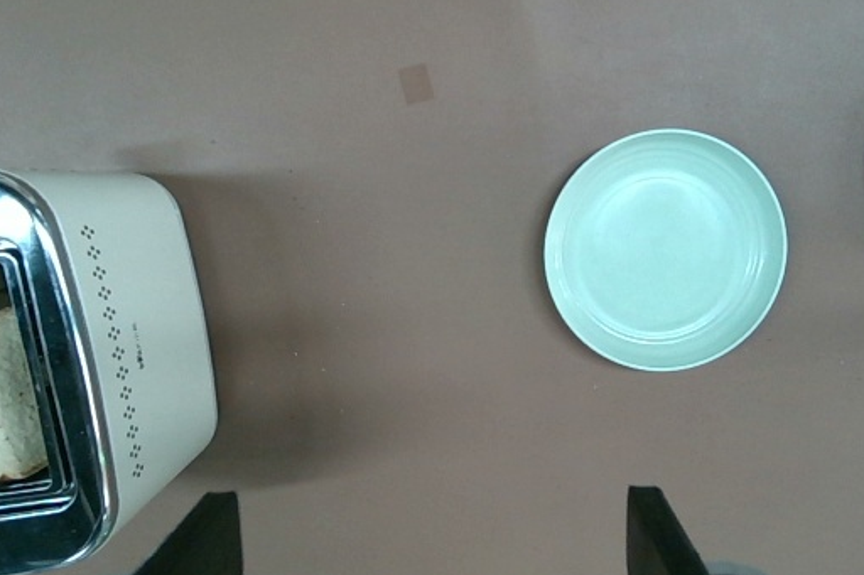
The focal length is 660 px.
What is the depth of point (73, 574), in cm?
58.9
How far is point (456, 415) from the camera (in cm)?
57.3
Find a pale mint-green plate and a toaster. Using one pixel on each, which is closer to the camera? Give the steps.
Pale mint-green plate: at (667, 245), depth ≈ 54.9 cm
Toaster: at (81, 253), depth ≈ 39.8 cm
Comparison: 39.8 < 54.9
Answer: toaster
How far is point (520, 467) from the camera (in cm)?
57.9
